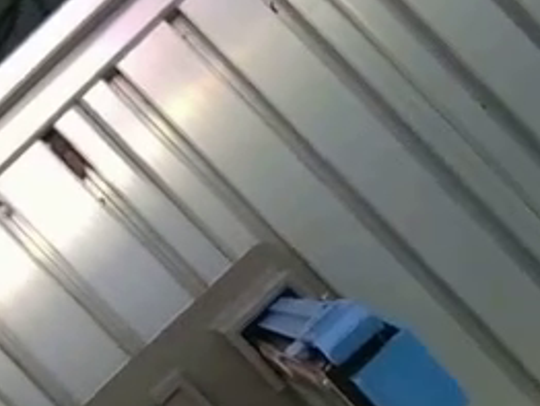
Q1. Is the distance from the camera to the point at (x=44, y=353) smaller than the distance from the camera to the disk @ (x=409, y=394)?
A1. No.

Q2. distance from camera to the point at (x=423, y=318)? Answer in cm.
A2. Close to 39.1cm.

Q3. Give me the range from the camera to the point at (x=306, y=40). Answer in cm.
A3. Around 39.9cm.

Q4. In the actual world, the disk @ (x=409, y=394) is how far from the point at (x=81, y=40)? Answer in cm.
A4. Estimated: 24.2cm.

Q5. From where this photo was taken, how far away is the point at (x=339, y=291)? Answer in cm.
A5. About 38.6cm.

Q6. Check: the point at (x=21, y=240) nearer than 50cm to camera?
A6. Yes.

